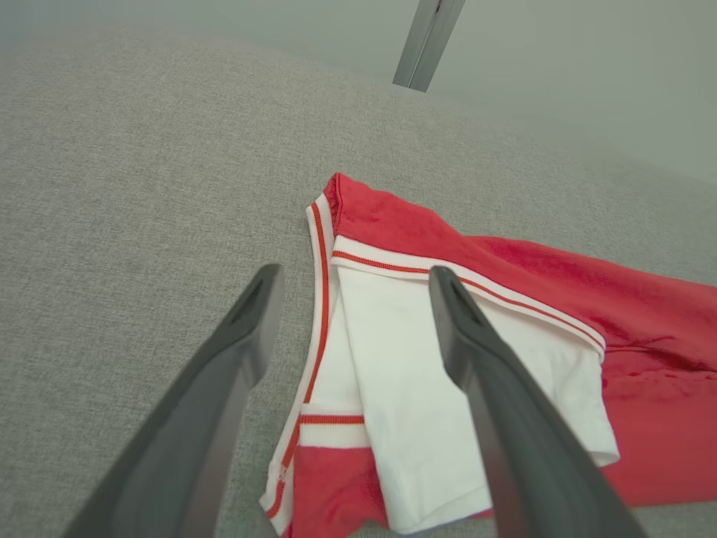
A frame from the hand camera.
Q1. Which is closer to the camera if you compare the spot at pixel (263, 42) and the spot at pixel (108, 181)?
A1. the spot at pixel (108, 181)

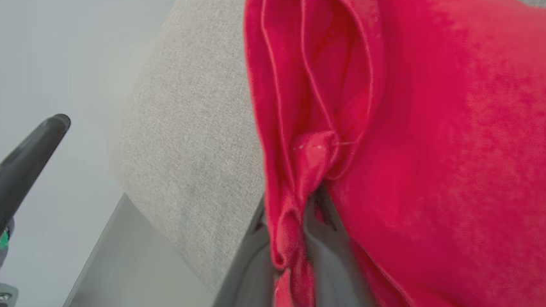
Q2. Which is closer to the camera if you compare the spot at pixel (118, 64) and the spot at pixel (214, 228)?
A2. the spot at pixel (214, 228)

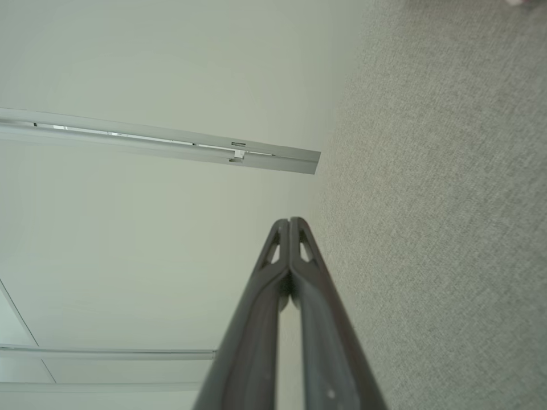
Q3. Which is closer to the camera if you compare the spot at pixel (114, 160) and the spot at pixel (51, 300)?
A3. the spot at pixel (114, 160)

